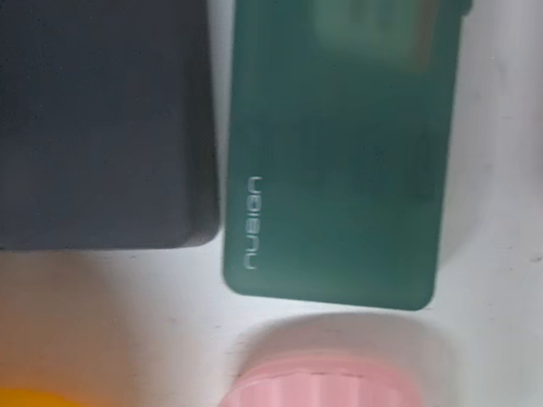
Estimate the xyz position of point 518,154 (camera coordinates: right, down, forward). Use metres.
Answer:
(0.088, -0.017, 0.172)

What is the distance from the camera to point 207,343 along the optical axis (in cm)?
19.7

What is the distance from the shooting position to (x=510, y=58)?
0.569 ft

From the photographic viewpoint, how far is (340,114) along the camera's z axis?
6.39 inches

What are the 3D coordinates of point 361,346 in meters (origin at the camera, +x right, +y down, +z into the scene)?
(0.034, 0.049, 0.185)

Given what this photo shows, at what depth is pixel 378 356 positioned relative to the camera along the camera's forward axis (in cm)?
18.4

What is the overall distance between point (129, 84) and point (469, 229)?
11.8cm

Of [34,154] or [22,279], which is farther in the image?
[22,279]

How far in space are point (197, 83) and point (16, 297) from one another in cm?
10.0

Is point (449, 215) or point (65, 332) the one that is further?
point (65, 332)

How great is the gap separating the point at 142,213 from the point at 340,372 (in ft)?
0.259

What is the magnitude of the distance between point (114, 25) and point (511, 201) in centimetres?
13.7

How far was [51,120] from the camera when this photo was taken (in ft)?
0.591

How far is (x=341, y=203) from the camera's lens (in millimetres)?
161

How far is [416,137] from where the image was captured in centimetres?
15.7

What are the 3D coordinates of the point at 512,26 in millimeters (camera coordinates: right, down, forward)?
(84, -57, 173)

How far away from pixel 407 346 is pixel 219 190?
0.085 metres

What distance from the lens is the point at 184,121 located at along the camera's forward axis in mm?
173

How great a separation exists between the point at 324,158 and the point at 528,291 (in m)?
0.087

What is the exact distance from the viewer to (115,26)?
0.578 ft

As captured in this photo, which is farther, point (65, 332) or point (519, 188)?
point (65, 332)
